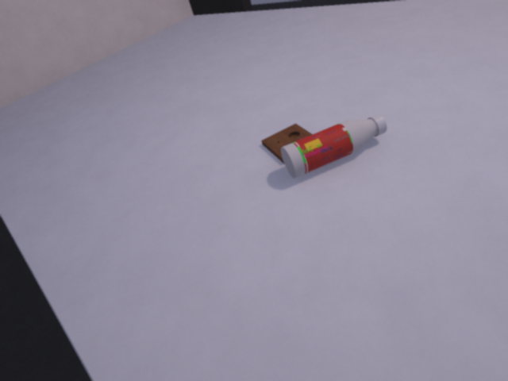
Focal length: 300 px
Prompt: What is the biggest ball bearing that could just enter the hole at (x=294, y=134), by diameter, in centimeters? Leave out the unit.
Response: 2

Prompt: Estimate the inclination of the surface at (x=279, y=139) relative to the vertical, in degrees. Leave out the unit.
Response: 90

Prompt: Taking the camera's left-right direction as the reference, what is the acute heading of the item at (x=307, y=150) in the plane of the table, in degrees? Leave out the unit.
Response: 19

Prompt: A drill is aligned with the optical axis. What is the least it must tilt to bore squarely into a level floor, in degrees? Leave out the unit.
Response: 49

